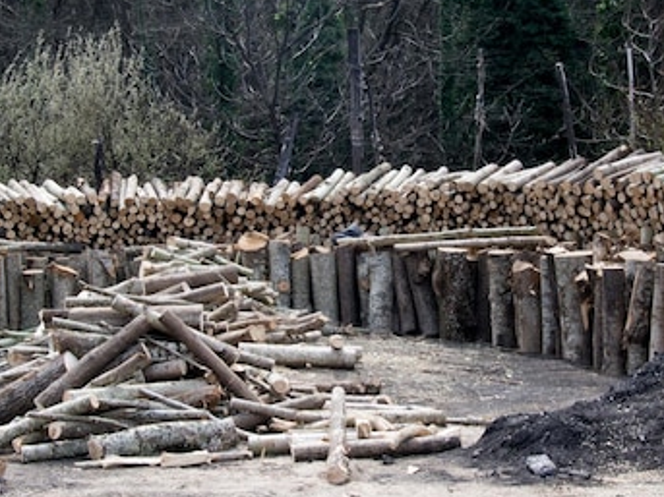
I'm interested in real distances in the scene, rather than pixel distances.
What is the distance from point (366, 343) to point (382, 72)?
18.7 meters

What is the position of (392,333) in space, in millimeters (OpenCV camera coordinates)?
(693, 983, 17743)

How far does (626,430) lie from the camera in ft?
33.1

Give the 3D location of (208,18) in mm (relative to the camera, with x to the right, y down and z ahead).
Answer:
(-2563, -4763, 31482)

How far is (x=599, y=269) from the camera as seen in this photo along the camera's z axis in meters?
14.9

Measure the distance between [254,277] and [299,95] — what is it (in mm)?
11770

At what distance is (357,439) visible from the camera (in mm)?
11000

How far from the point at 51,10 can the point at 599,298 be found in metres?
25.1

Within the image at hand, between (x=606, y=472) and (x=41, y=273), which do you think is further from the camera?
(x=41, y=273)

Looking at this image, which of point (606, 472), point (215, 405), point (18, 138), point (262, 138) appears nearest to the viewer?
point (606, 472)

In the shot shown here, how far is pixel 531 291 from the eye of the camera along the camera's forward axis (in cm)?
1614

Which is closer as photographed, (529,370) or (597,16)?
(529,370)

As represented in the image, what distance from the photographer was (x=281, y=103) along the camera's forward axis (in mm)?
30079

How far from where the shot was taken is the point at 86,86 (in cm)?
2413

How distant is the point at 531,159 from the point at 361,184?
478 inches

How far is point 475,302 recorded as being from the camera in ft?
56.3

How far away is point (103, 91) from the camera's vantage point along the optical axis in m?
24.2

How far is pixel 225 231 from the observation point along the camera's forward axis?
63.1 feet

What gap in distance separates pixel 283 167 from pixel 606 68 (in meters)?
9.33

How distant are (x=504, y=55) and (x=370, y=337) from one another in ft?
52.3

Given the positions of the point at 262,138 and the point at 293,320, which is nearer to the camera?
the point at 293,320

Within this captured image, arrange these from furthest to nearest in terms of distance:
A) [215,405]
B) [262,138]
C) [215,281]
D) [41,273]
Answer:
[262,138], [41,273], [215,281], [215,405]

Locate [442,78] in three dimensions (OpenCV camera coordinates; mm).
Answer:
(2387, -3683, 32990)
